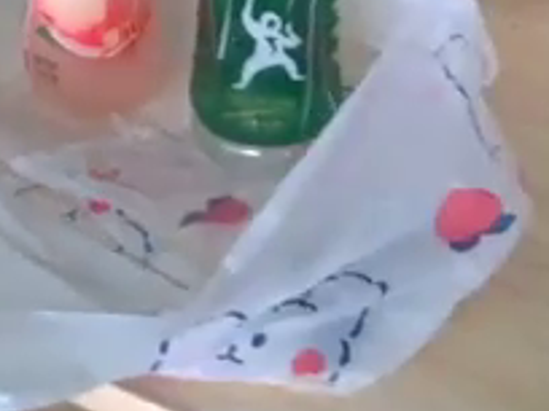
Measured from the camera, pixel <378, 36> is 38.1 cm away.
Measured from the camera, pixel <1, 380> is 25.0 cm away.
Measured from the camera, pixel <114, 47> is 39.9 cm away.
Measured from the camera, pixel <402, 157> is 32.6 cm away.
